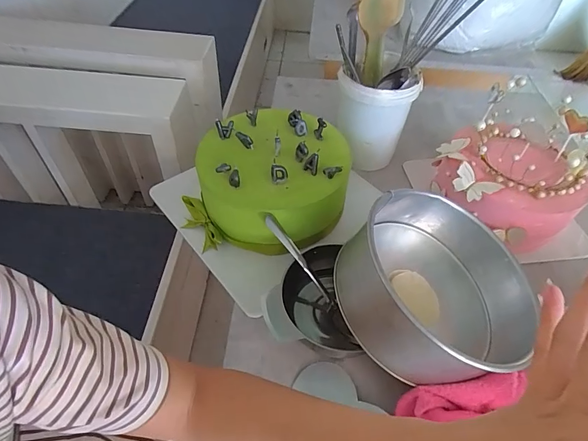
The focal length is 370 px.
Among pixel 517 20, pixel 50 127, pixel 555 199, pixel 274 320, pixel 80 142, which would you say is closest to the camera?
pixel 274 320

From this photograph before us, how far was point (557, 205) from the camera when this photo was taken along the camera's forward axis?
0.429 m

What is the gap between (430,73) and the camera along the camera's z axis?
0.887 m

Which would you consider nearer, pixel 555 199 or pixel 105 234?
pixel 555 199

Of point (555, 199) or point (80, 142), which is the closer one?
point (555, 199)

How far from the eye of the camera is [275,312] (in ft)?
1.209

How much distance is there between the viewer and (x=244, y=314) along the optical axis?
1.373ft

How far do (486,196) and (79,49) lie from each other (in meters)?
0.767

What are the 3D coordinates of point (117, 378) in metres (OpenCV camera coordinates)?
(-0.121, 0.108, 0.251)

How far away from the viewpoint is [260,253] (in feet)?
1.532

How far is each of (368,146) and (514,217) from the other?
217 mm

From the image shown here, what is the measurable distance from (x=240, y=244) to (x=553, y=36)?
87.64 inches

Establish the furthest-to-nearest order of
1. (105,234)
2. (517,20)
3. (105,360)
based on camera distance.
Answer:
(517,20) > (105,234) > (105,360)

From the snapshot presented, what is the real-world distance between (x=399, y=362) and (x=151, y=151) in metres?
0.799

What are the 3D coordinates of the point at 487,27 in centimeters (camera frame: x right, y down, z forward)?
(42.8, -42.7, 81.3)

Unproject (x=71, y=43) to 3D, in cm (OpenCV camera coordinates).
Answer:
(-43.9, -35.0, 72.4)

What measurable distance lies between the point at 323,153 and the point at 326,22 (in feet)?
2.574

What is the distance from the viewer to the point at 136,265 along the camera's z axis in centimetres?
68.2

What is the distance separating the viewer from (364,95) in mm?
481

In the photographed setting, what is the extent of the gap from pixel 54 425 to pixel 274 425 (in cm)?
14.2

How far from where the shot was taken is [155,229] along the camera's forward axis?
715 mm

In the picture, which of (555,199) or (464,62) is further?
(464,62)

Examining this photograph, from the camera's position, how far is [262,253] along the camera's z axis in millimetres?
466
